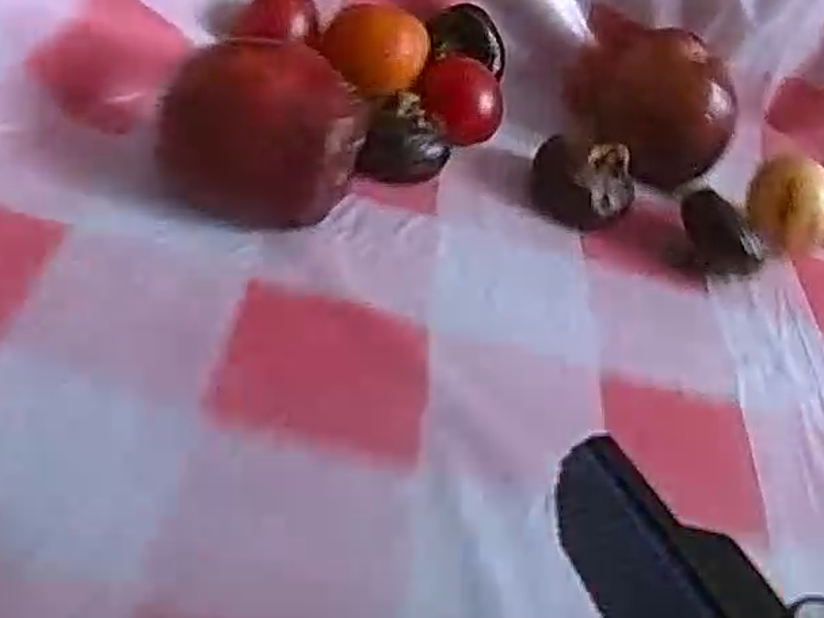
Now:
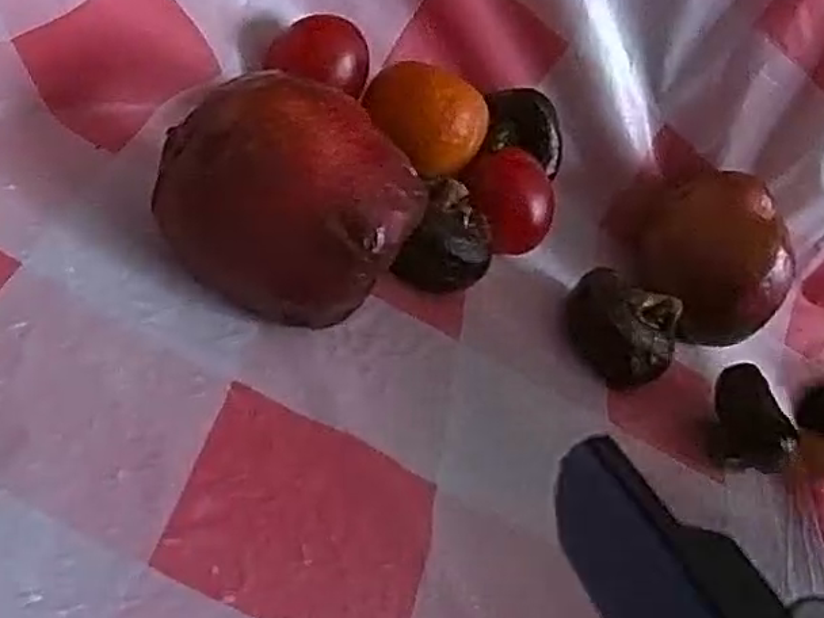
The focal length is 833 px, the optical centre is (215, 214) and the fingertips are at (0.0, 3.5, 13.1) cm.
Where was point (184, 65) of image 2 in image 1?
[167, 52]
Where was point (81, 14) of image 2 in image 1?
[73, 31]
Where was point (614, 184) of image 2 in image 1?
[562, 64]
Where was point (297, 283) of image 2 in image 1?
[283, 198]
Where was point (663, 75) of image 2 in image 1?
out of view
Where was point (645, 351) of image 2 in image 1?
[604, 195]
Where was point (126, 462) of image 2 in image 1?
[173, 350]
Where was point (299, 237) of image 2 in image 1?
[275, 165]
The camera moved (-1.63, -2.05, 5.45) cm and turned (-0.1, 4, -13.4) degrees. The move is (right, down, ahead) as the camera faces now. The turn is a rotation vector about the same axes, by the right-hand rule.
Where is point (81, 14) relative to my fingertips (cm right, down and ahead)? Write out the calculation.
In image 1: (73, 31)
Lens distortion: small
Corrected for the turn = (73, 31) rotated by (0.1, -4, 13.4) degrees = (60, -8)
Disparity in y = -8 - 14 = -22 px
Pixels from centre = -8 - 214 = -222 px
Depth = (focal length · move down - pixels from centre · move ahead) / disparity = (833 · (-2.05) - (-222) · 5.45) / (-22) = (-1707.65 - (-1209.9)) / (-22) = -497.75 / (-22) = 22.6 cm
Right of the camera ≈ -3.7 cm
Down from the camera ≈ -5.6 cm
From the fingertips = (right, down, depth) - fingertips = (-3.7, -5.6, 22.6) - (0.0, 3.5, 13.1) = (-3.7, -9.1, 9.5) cm
Would closing now pinch that exact spot? no
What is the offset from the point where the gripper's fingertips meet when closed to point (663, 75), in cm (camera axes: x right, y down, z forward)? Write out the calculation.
In image 1: out of view, so can't triangulate
Depth by eye ≈ 29.3 cm
Right of the camera ≈ 17.8 cm
Down from the camera ≈ -5.5 cm
From the fingertips = (right, down, depth) - fingertips = (17.8, -5.5, 29.3) - (0.0, 3.5, 13.1) = (17.8, -9.0, 16.2) cm
Would closing now pinch that exact spot? no
